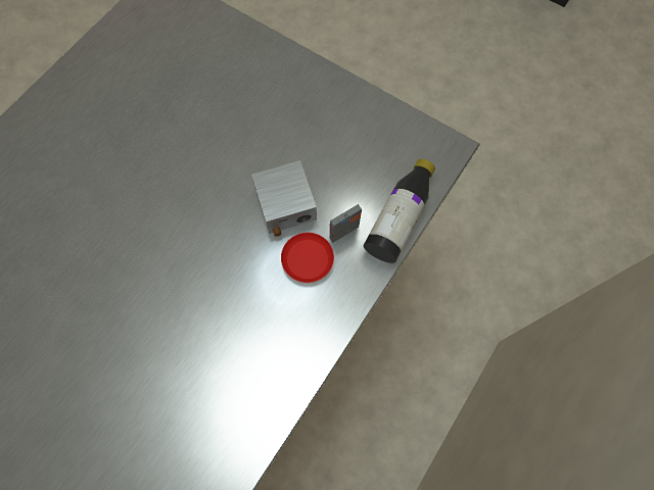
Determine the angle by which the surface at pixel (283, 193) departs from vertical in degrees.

~90 degrees.

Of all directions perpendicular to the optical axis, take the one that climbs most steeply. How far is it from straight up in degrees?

~70 degrees.

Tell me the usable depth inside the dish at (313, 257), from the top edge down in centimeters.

~0.9 centimetres.

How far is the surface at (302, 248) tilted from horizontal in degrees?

~0 degrees.

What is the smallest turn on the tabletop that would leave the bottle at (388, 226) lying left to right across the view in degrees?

~62 degrees.

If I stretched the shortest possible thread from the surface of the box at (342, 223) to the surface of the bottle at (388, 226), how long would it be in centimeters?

~2.1 centimetres.

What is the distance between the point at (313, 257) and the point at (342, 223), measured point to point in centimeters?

~7.6 centimetres.

